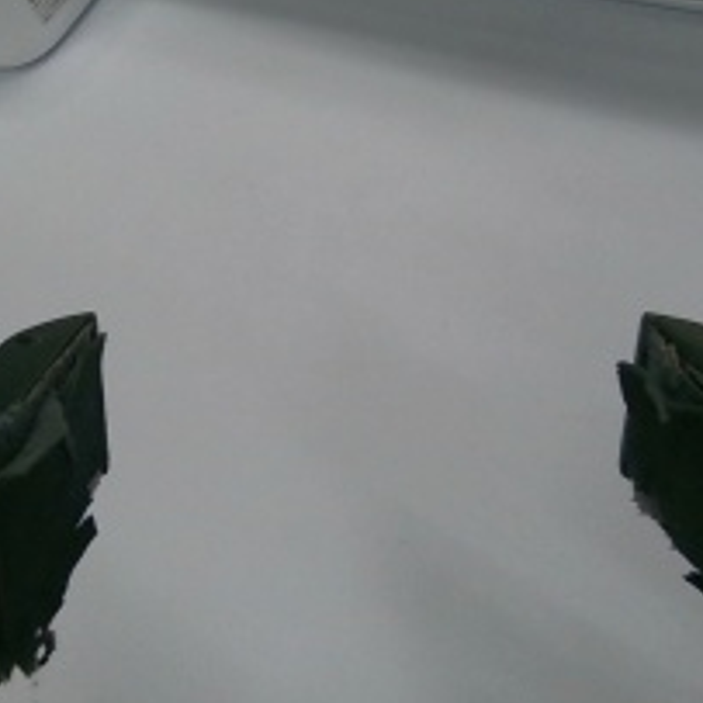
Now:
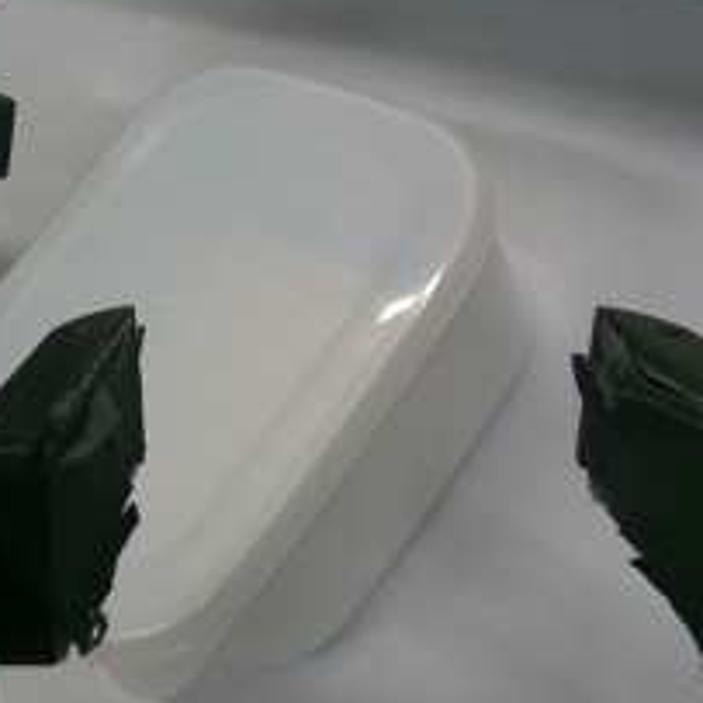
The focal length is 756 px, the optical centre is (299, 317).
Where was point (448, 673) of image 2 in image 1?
[263, 469]
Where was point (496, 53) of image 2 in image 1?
[365, 22]
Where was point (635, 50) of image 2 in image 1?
[468, 22]
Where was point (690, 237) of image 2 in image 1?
[487, 154]
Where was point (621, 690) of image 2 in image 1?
[390, 469]
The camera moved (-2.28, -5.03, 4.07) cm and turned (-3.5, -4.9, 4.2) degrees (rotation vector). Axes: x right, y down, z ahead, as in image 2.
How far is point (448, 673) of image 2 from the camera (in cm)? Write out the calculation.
Same point in image 1: (263, 469)
Lens distortion: small
With the camera's turn undone = (263, 469) rotated by (3.5, 4.9, -4.2) degrees = (337, 421)
Parallax in y = 421 - 673 = -252 px
Pixels from centre = 421 - 317 = 104 px
Depth = (focal length * move down - pixels from centre * move ahead) / parallax = (756 * (-5.03) - 104 * 4.07) / (-252) = (-3802.68 - 423.28) / (-252) = -4225.96 / (-252) = 16.8 cm
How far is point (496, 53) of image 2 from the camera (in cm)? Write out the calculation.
Same point in image 1: (365, 22)
Lens distortion: small
With the camera's turn undone = (365, 22) rotated by (3.5, 4.9, -4.2) degrees = (409, -43)
Parallax in y = -43 - 53 = -96 px
Pixels from centre = -43 - 317 = -360 px
Depth = (focal length * move down - pixels from centre * move ahead) / parallax = (756 * (-5.03) - (-360) * 4.07) / (-96) = (-3802.68 - (-1465.2)) / (-96) = -2337.48 / (-96) = 24.3 cm
